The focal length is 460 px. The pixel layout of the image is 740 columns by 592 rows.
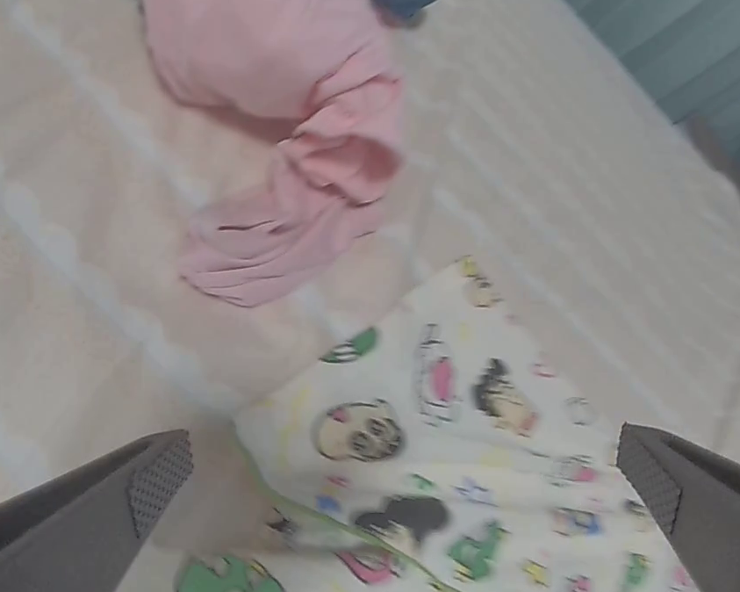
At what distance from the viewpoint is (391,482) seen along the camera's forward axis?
251mm

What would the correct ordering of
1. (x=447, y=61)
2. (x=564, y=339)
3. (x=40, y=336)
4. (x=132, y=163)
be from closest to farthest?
(x=40, y=336)
(x=132, y=163)
(x=564, y=339)
(x=447, y=61)

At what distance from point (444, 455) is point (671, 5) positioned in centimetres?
141.6

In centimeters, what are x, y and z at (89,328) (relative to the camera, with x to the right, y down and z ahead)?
(-12.9, 1.9, 19.6)

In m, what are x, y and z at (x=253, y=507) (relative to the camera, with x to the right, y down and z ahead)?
(-0.056, 0.102, 0.211)

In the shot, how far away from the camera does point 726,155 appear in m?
1.294

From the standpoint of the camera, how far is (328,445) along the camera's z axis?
0.236 m

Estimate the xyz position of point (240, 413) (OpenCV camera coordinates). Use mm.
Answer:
(-64, 59, 224)

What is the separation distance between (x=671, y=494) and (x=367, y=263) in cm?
23.6

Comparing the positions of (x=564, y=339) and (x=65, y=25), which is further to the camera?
(x=564, y=339)

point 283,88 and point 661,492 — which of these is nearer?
point 661,492

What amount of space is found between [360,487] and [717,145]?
1704 millimetres

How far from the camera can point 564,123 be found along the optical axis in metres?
0.570

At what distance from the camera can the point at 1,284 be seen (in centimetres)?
17.7

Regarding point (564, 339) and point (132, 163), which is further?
point (564, 339)

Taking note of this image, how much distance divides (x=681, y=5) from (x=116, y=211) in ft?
4.883

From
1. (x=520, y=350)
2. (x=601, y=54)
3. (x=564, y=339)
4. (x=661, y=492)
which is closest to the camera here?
(x=661, y=492)

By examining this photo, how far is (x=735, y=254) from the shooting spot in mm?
752

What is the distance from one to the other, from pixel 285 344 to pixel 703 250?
83.1cm

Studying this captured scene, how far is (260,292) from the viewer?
241 millimetres

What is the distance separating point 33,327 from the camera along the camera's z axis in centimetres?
18.2

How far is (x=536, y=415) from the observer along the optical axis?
32.9cm

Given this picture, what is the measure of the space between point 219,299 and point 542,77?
0.578 meters
